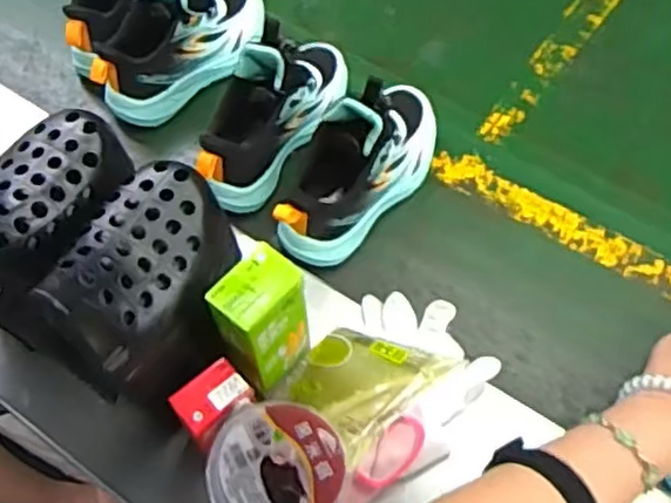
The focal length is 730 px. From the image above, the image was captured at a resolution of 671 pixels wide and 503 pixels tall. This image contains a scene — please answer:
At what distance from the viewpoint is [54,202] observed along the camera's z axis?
475mm

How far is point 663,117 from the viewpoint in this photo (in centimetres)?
72.8

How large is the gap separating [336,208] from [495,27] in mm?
297

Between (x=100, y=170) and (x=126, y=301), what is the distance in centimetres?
10.9

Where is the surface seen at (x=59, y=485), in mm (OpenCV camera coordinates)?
(-423, 359, 1051)

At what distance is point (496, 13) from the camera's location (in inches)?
31.28

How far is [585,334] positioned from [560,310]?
2.9 cm

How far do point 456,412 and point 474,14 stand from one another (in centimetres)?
43.7

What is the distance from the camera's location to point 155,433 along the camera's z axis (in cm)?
55.0

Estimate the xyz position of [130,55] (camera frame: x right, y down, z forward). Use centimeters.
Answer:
(-19.3, -17.9, 68.2)

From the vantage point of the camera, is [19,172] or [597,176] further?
[597,176]

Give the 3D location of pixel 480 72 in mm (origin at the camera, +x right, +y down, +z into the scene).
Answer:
(136, -171, 753)

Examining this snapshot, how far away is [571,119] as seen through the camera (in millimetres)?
729

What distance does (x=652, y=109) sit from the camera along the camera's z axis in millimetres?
732

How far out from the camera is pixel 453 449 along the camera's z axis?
0.55 meters

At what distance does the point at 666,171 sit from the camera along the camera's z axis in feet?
2.31

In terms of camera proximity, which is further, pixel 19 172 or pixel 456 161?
pixel 456 161

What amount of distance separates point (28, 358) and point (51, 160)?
0.591 feet

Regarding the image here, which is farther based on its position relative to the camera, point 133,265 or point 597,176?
point 597,176

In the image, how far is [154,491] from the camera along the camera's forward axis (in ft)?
1.78

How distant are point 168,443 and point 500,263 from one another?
0.32 meters
